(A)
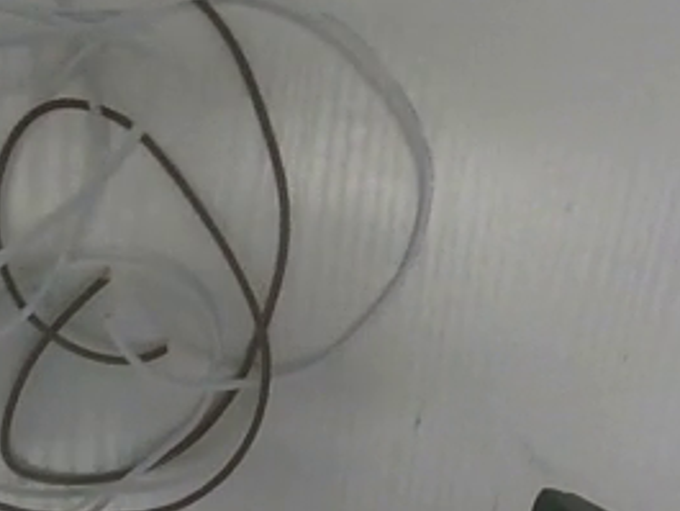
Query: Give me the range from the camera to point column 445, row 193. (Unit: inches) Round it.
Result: It's about 9 in away.
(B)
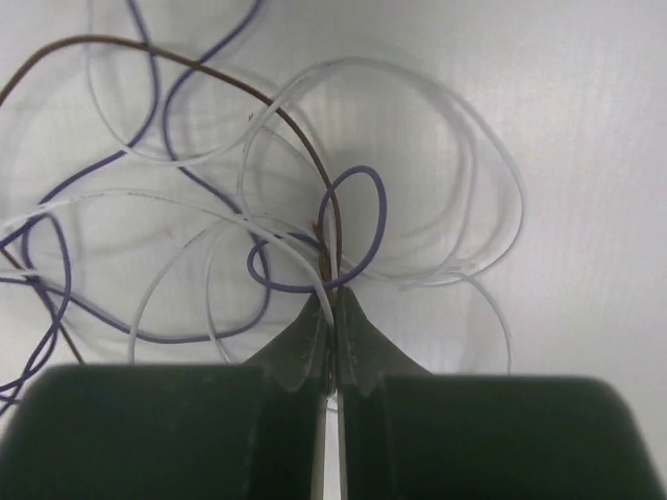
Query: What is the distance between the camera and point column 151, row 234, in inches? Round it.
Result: 6 in or so.
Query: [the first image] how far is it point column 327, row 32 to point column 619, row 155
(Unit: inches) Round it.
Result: The distance is about 3 in.
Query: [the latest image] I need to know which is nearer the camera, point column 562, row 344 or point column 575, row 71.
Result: Pretty sure it's point column 575, row 71.
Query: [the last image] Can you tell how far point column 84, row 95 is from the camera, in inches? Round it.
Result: The depth is 6 in.
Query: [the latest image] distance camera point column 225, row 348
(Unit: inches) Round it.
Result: Roughly 7 in from the viewpoint.
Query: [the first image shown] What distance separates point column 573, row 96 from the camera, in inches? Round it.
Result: About 9 in.
